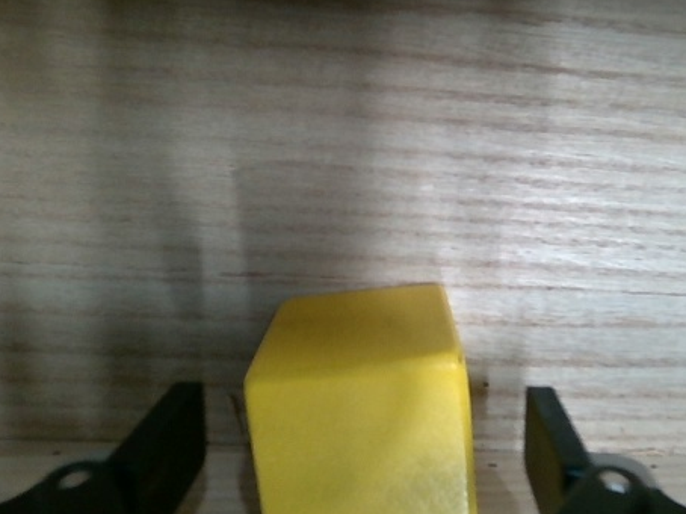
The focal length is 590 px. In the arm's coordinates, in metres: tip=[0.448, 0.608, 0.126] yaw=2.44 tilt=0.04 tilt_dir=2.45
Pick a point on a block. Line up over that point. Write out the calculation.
Block: at (364, 418)
Going straight down, the gripper lands at: (370, 404)
Error right in the image ≈ 0.000 m
Error up in the image ≈ 0.013 m (as if seen from straight overhead; perspective puts the point's pixel below the landing spot)
Image right, in the arm's axes = (cos(yaw), sin(yaw)) = (cos(2.44), sin(2.44)) = (-0.764, 0.645)
Image up, in the arm's axes = (-sin(yaw), cos(yaw)) = (-0.645, -0.764)
Move = error right × image right + error up × image up = 0.000 × (-0.764, 0.645) + 0.013 × (-0.645, -0.764) = (-0.008, -0.010) m
Target = tip + move = (0.448, 0.608) + (-0.008, -0.010) = (0.440, 0.598) m
Length of the move = √((-0.008)² + (-0.010)²) = 0.013 m
Lined up before the move (within 0.02 m)? 0.013 < 0.02, so yes
